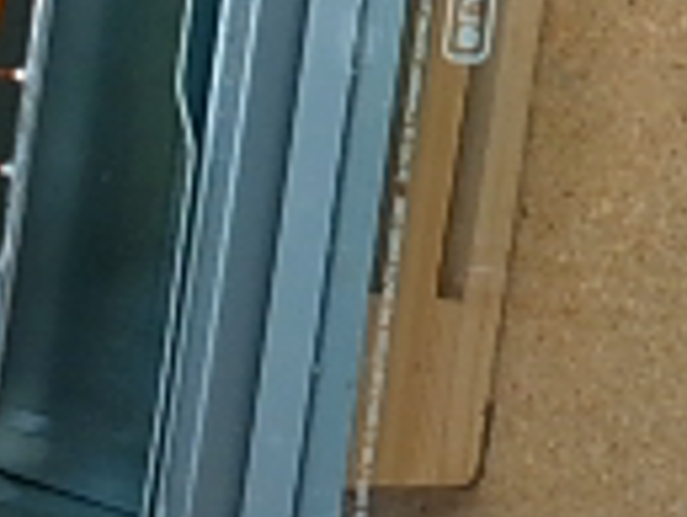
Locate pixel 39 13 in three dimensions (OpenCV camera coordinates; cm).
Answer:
(-5.7, -4.7, 31.3)

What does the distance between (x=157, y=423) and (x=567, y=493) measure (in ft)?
0.32

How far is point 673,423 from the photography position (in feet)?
1.18

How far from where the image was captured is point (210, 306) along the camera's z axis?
34.5cm

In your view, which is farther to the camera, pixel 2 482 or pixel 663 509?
pixel 2 482

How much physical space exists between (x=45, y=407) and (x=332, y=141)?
0.387 ft

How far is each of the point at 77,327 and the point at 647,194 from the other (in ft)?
0.48

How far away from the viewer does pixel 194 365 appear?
346 millimetres

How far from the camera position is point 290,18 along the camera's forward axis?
13.66 inches

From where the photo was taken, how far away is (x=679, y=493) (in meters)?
0.36

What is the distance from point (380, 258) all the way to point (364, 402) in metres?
0.03

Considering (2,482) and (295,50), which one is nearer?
(295,50)

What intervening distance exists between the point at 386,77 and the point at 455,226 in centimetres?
5.4

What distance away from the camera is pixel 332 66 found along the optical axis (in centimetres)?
34.6

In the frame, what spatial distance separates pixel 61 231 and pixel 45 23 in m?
0.12

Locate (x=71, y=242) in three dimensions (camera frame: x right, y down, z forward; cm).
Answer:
(-6.8, -0.4, 42.0)

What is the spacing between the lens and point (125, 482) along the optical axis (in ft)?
1.28

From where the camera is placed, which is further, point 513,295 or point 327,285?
point 513,295

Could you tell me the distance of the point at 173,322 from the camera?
0.35m

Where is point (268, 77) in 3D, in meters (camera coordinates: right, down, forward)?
(-0.016, -0.038, 0.345)

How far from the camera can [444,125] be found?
37.5 centimetres
